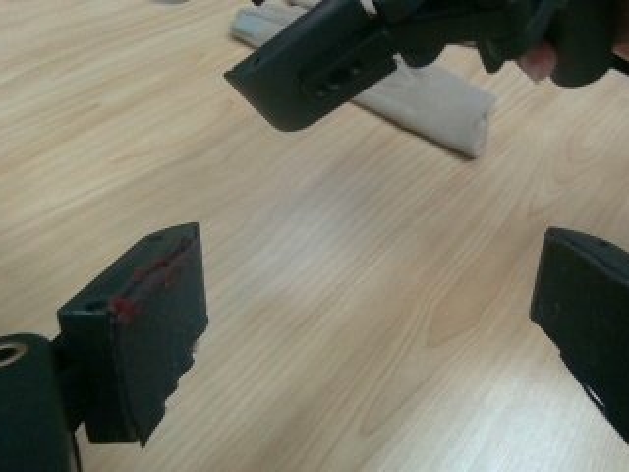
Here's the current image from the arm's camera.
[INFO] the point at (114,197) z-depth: 27 cm.
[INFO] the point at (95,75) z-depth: 34 cm.
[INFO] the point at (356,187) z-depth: 29 cm.
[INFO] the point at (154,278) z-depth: 8 cm.
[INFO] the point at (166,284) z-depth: 8 cm.
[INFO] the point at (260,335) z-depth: 22 cm.
